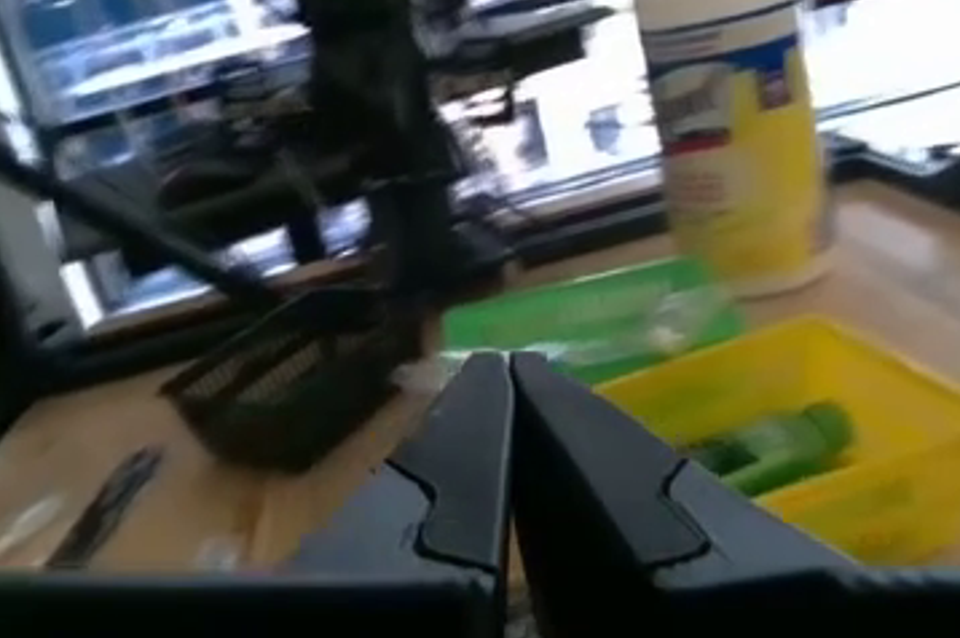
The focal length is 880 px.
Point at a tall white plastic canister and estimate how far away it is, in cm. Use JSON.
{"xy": [714, 6], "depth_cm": 51.6}
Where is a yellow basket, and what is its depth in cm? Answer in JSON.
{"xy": [886, 505], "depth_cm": 30.8}
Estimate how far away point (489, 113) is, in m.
0.559
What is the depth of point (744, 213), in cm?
54.9
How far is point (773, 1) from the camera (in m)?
0.516
